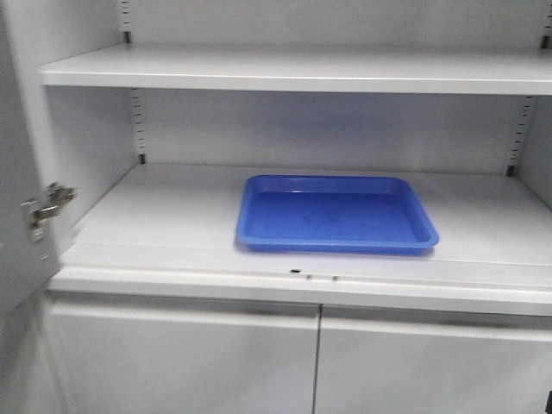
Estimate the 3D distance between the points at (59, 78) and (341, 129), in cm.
59.0
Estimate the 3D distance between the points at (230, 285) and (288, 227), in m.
0.17
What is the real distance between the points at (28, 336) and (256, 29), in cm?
73.3
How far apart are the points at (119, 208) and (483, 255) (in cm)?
66.7
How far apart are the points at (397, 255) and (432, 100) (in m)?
0.43
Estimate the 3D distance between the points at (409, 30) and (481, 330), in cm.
60.5
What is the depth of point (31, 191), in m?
0.57
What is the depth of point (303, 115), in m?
0.97
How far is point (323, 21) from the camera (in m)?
0.89
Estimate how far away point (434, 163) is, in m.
1.00
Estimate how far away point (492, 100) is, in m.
0.92
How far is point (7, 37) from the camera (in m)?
0.51
